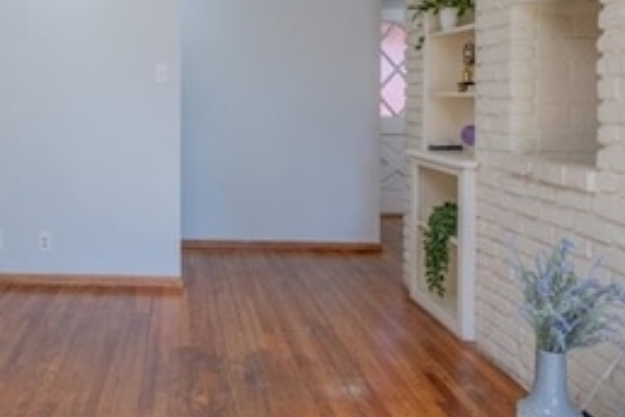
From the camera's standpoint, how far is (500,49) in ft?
10.9

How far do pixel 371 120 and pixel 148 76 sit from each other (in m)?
2.22

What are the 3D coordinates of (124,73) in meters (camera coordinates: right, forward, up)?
(-1.20, 4.12, 0.86)

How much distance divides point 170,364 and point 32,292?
4.73 feet

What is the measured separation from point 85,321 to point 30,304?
0.48 meters

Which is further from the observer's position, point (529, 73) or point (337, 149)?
point (337, 149)

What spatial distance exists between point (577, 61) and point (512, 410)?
153cm

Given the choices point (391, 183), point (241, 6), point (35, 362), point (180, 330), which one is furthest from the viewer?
point (391, 183)

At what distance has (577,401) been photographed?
285cm

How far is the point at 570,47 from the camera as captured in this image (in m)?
3.32

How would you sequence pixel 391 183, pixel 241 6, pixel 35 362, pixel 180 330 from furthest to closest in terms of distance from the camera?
pixel 391 183
pixel 241 6
pixel 180 330
pixel 35 362

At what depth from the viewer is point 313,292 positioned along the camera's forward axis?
14.9 ft

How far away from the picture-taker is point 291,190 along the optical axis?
576cm

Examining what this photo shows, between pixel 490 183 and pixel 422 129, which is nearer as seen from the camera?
pixel 490 183

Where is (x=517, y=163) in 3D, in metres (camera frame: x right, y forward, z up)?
(0.83, 3.21, 0.22)

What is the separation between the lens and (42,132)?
13.3ft

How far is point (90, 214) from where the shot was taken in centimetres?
422

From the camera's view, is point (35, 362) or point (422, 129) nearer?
point (35, 362)

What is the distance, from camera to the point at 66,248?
4.22 meters

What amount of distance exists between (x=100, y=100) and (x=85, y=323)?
4.70ft

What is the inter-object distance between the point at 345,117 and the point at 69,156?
2.47 meters

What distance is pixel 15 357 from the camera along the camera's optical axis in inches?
119

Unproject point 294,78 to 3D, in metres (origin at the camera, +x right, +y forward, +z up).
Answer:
(-0.17, 5.63, 1.09)
